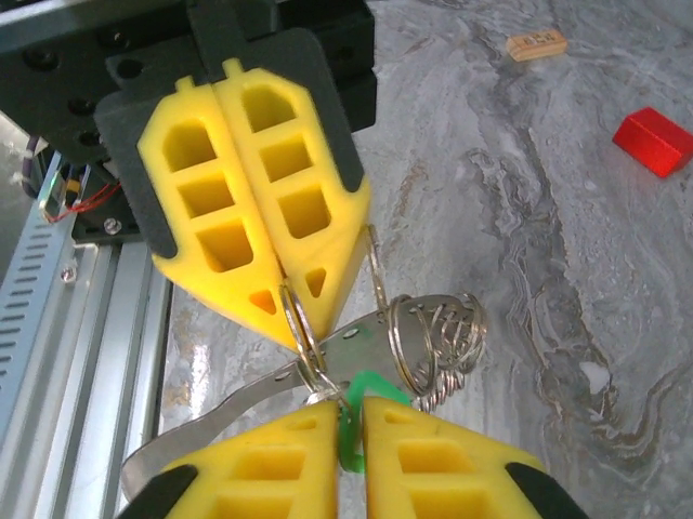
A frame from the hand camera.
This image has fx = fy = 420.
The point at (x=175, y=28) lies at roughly 10.0 cm from the camera.
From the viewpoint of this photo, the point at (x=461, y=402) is 27.6 cm away.
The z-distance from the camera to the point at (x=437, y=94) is 45.2 cm.
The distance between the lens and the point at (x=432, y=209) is 36.6 cm.
